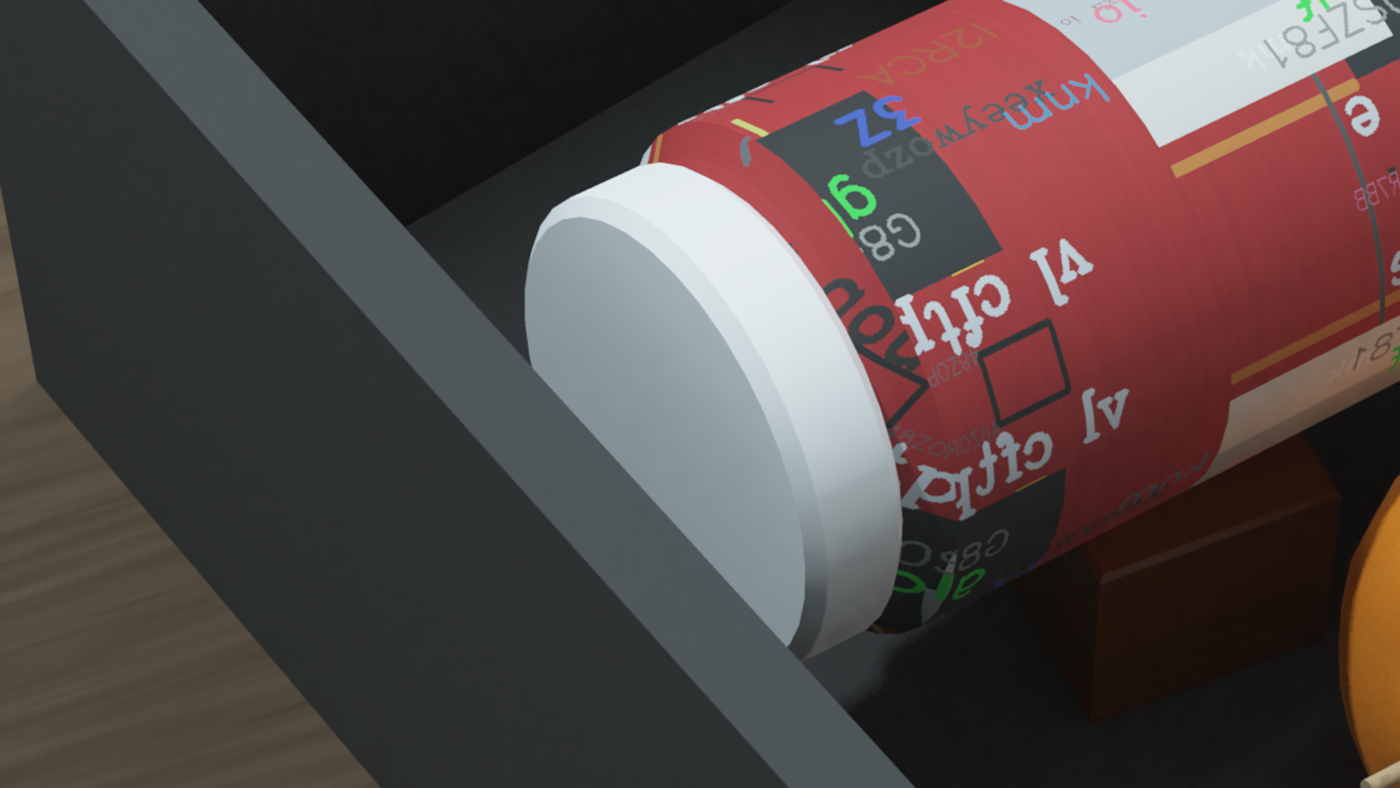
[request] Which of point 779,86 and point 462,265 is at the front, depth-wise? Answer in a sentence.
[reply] Checking point 779,86 against point 462,265, the one with less depth is point 779,86.
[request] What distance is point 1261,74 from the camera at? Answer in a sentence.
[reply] The camera sees point 1261,74 at a depth of 736 mm.
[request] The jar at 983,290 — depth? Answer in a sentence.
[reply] The image puts the jar at 983,290 at a depth of 714 mm.
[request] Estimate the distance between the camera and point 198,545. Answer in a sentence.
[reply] The estimated depth of point 198,545 from the camera is 820 mm.
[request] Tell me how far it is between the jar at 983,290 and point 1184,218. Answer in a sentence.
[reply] The distance of the jar at 983,290 from point 1184,218 is about 30 mm.
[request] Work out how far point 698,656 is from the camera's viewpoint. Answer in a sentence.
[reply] Looking through the camera, point 698,656 is about 674 mm away.
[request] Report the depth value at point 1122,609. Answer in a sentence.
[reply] Point 1122,609 appears at a camera distance of 785 mm.
